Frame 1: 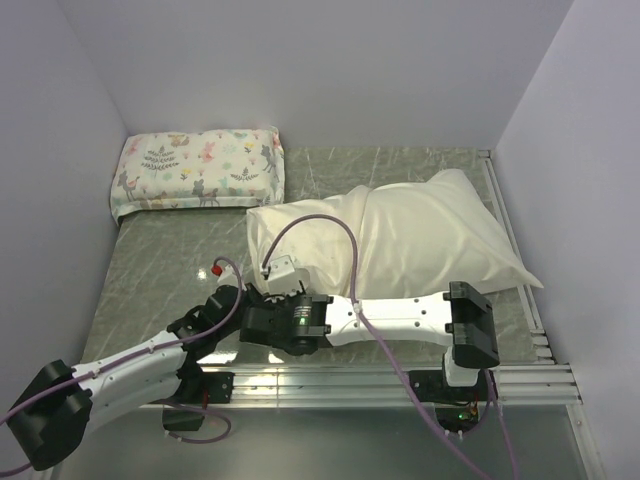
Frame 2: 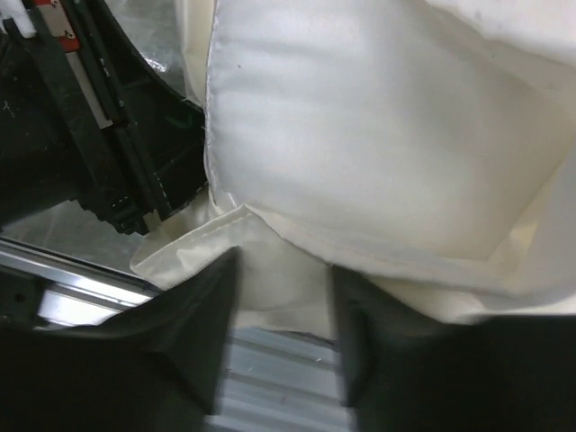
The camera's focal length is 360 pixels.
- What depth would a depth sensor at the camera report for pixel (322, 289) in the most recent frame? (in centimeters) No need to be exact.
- 14 centimeters
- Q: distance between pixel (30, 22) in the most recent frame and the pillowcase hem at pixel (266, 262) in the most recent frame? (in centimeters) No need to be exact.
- 12 centimeters
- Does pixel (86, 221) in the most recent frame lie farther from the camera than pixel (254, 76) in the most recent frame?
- yes
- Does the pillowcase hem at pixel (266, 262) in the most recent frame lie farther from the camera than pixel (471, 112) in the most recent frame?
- yes
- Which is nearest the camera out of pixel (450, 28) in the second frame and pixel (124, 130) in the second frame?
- pixel (450, 28) in the second frame
